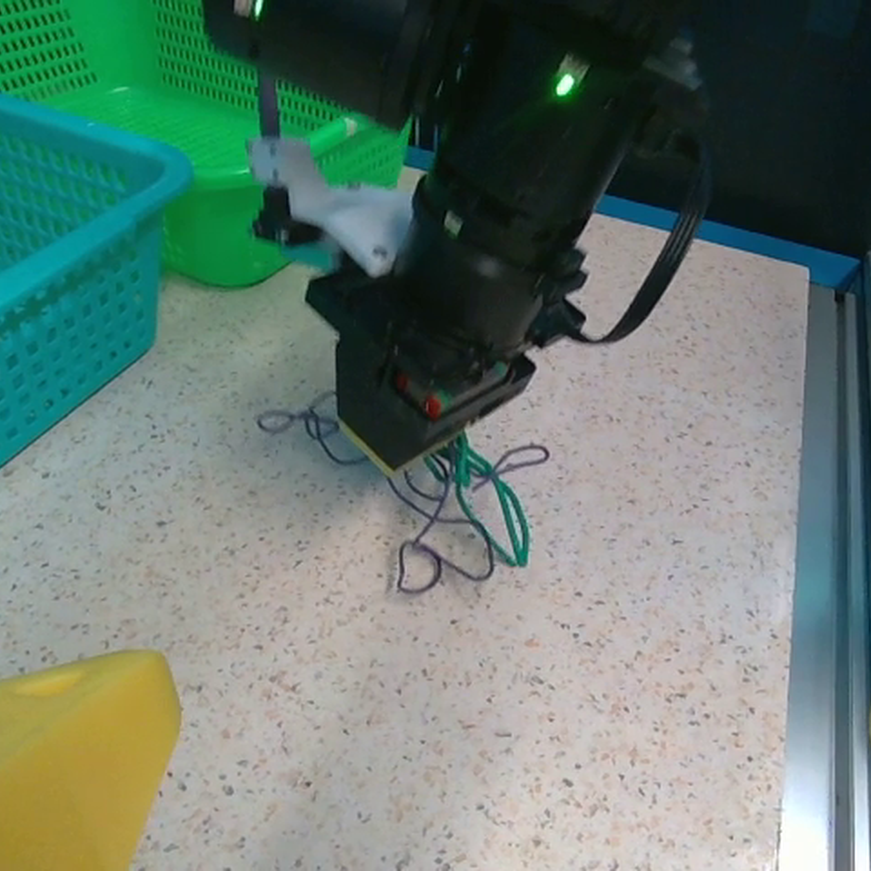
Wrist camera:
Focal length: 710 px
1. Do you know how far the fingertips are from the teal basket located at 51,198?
Estimated at 42.4 cm.
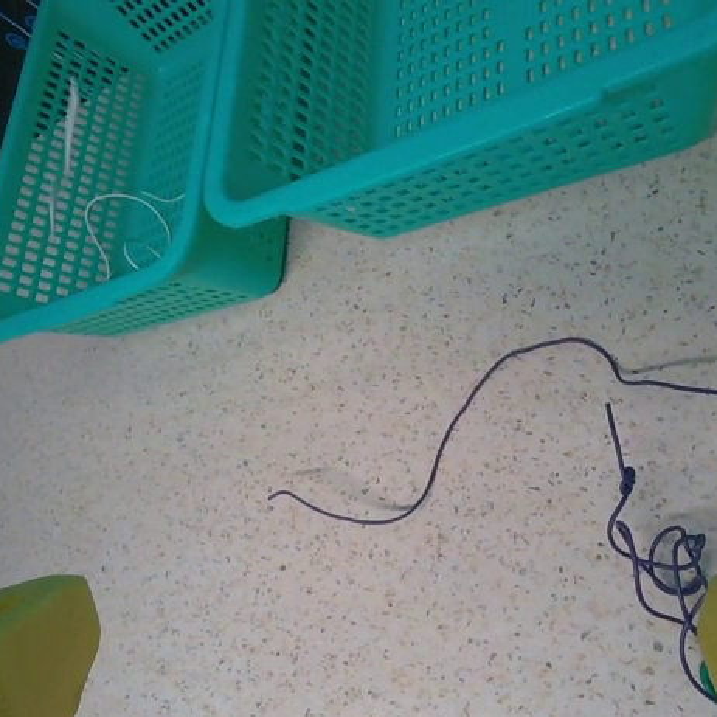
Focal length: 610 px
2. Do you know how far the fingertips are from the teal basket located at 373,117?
Estimated at 37.1 cm.
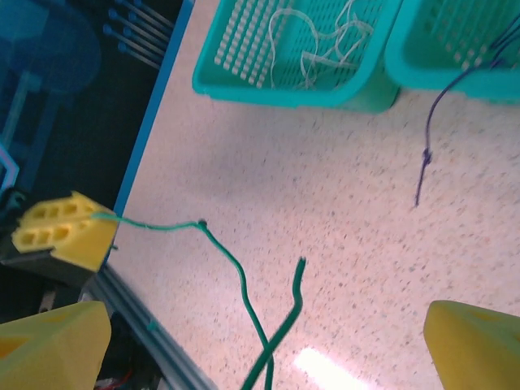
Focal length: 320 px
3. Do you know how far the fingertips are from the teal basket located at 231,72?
Estimated at 39.3 cm.
